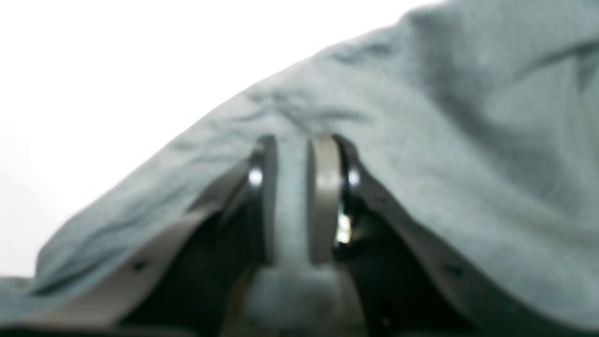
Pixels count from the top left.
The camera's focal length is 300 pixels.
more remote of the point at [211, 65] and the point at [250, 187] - The point at [211, 65]
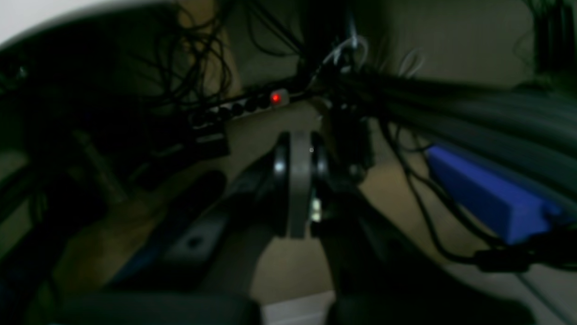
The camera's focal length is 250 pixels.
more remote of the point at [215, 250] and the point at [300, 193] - The point at [300, 193]
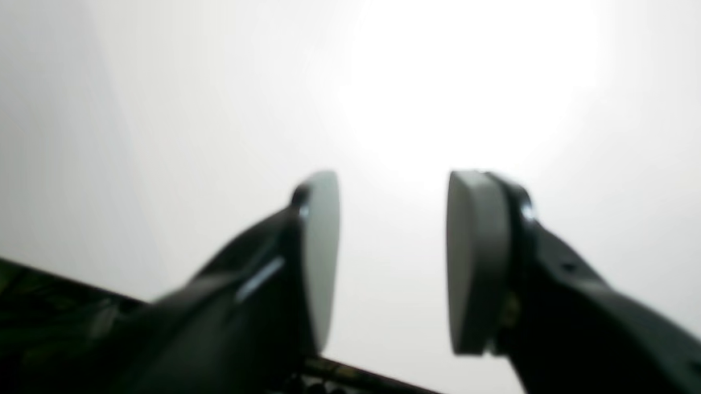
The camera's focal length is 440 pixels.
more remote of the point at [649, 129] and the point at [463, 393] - The point at [649, 129]
